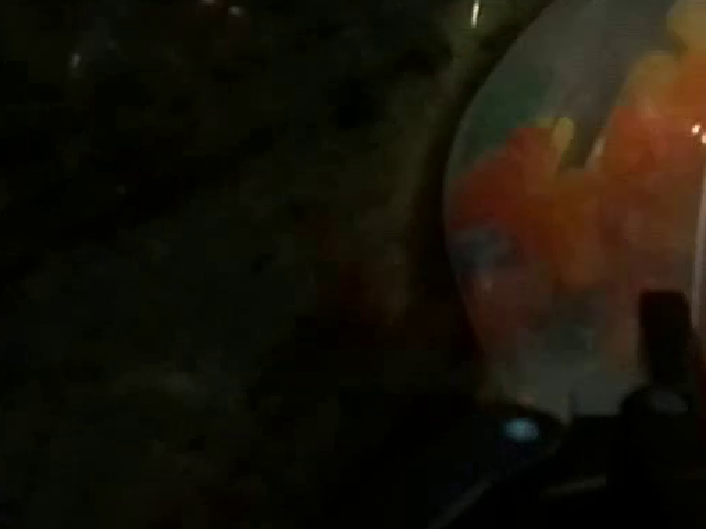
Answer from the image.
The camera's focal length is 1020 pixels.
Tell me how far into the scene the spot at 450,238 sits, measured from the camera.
8.6 inches
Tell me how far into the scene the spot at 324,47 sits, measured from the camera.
7.5 inches
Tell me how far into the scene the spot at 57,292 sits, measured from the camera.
6.4 inches
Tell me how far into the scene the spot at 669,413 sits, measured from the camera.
4.7 inches
